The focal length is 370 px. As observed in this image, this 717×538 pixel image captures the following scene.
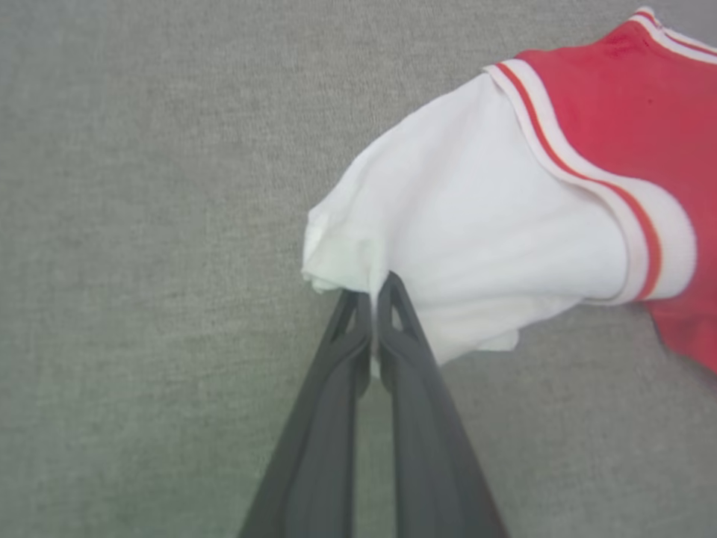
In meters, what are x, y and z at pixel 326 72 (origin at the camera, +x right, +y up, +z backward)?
(-0.014, 0.088, -0.162)

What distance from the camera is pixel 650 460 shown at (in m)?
0.12

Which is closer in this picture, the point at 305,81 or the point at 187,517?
the point at 187,517

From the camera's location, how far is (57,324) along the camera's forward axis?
13.5 cm

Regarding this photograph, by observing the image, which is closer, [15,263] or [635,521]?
[635,521]

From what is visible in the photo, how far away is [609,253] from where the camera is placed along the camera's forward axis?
4.67 inches

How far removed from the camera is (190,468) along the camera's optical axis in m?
0.12

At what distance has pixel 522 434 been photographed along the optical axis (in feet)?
0.41

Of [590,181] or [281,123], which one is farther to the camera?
[281,123]

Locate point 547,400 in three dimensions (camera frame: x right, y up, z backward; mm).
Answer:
(67, -47, -125)

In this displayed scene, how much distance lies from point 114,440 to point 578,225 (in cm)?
17.4

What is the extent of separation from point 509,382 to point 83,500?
14.7cm

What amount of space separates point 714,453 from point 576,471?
0.06 meters

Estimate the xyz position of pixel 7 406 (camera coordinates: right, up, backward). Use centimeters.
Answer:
(-11.9, -4.7, -13.0)

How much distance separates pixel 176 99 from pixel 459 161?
0.405 ft

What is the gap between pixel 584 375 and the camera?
12.6 cm

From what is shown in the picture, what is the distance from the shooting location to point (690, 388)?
0.410 feet

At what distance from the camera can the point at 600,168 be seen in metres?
0.13

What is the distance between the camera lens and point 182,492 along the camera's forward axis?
0.400ft

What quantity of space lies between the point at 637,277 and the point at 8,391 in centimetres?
22.2

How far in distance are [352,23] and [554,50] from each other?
0.316 feet
